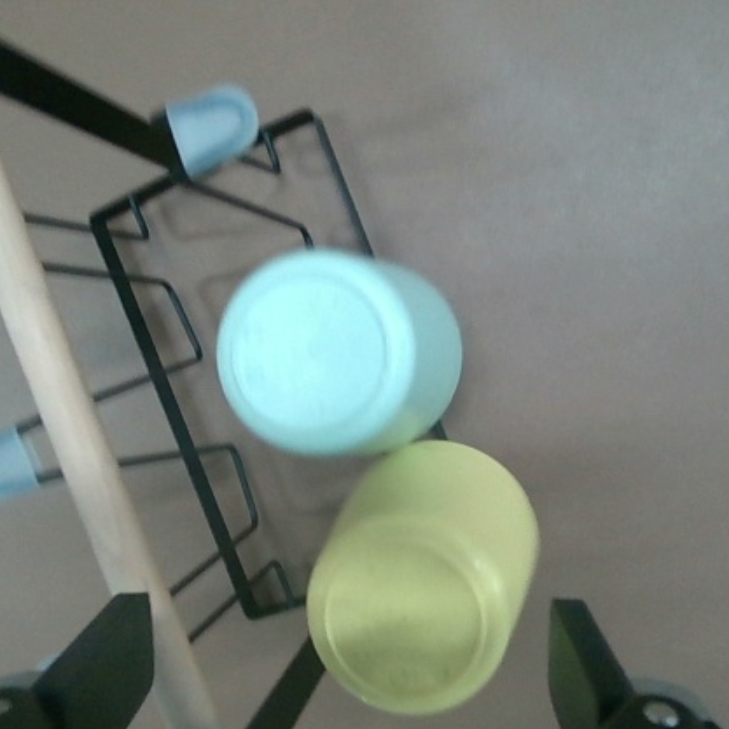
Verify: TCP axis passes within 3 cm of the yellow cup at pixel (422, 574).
yes
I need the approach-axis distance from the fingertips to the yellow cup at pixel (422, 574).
Something like 1.0 cm.
